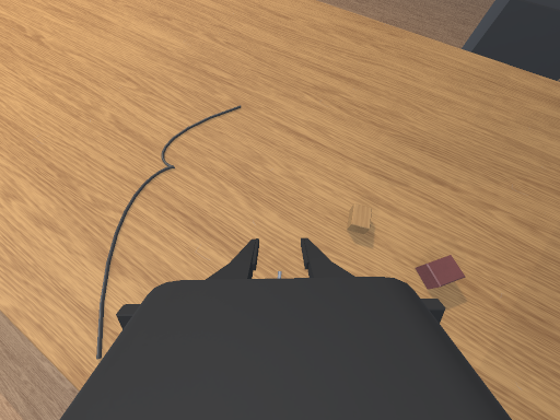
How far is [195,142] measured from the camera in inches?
14.05

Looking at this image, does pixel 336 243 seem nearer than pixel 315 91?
Yes

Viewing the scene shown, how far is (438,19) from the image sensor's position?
6.431ft

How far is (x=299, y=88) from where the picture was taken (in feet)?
1.394

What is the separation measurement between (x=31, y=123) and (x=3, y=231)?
0.195 meters

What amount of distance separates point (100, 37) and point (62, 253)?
1.579ft

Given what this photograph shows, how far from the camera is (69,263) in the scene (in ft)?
0.879

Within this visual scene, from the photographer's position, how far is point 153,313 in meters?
0.068

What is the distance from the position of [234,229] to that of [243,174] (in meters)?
0.088

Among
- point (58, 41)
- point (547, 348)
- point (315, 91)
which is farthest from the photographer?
point (58, 41)

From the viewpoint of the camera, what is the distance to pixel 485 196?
330 millimetres

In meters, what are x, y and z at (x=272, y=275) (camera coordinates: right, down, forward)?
(-0.009, 0.079, 0.270)

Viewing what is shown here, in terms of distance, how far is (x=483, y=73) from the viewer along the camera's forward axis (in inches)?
18.30

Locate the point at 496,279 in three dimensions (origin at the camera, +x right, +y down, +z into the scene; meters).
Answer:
(0.268, 0.086, 0.277)

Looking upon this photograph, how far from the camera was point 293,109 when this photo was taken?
39.8cm

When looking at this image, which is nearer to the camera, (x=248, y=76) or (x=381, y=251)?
(x=381, y=251)

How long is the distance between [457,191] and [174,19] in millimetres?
685
